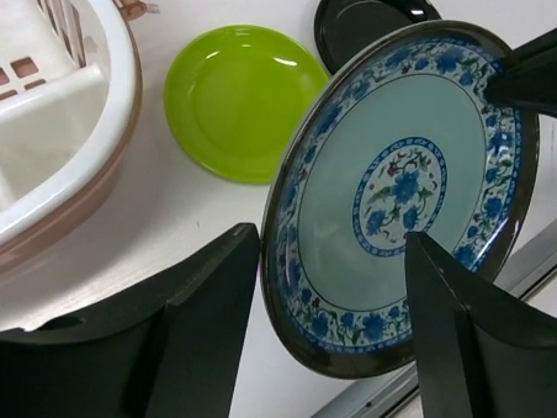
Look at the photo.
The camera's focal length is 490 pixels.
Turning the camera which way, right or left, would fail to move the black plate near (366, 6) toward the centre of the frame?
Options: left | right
left
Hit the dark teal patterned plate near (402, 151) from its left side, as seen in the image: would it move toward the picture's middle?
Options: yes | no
no
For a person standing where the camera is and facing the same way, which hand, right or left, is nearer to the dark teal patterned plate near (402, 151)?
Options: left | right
right
